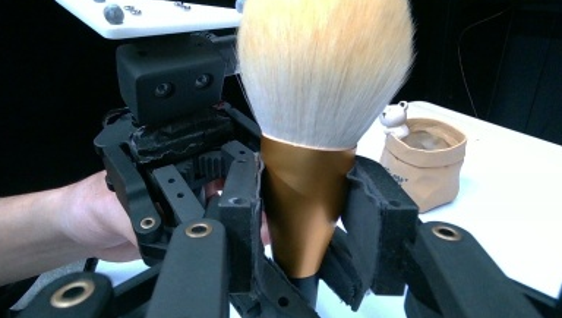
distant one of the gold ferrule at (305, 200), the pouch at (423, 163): pouch
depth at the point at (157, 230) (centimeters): 11.5
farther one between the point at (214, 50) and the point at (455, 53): point at (455, 53)
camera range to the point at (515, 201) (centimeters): 33.4
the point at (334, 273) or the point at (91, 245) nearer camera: point at (334, 273)
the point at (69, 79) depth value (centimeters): 74.2
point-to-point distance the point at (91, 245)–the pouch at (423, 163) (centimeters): 28.2
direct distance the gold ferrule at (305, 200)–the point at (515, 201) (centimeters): 34.6
